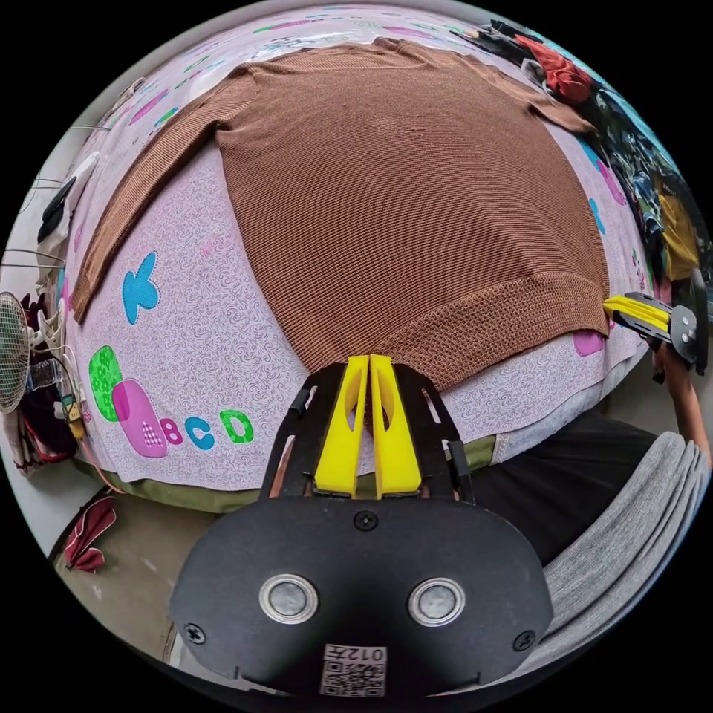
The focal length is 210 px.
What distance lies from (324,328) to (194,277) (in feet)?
0.51

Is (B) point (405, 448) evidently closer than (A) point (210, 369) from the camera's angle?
Yes

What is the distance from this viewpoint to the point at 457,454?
2.79 inches

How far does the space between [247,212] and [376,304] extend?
0.494ft

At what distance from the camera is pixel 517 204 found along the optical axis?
14.7 centimetres

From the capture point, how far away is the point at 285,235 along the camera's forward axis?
0.517ft

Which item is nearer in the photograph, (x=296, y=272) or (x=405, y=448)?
(x=405, y=448)

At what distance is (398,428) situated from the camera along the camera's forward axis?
0.263 feet

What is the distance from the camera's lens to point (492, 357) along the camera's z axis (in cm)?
18.0

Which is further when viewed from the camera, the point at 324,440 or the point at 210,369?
the point at 210,369

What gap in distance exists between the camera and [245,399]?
187 mm

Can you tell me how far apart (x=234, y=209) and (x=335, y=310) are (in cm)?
14.5

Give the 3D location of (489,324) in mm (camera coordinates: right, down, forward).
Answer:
(125, -35, 173)

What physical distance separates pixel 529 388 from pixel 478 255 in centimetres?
15.3

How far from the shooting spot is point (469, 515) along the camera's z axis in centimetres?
4.5

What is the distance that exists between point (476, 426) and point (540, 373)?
0.327 feet

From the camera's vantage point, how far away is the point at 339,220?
0.16 metres

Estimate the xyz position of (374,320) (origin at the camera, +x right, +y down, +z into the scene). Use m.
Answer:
(0.015, -0.036, 0.178)

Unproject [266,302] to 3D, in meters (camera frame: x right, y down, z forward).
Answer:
(-0.083, -0.053, 0.173)

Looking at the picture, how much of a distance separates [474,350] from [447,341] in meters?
0.03

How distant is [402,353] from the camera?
18.0 centimetres
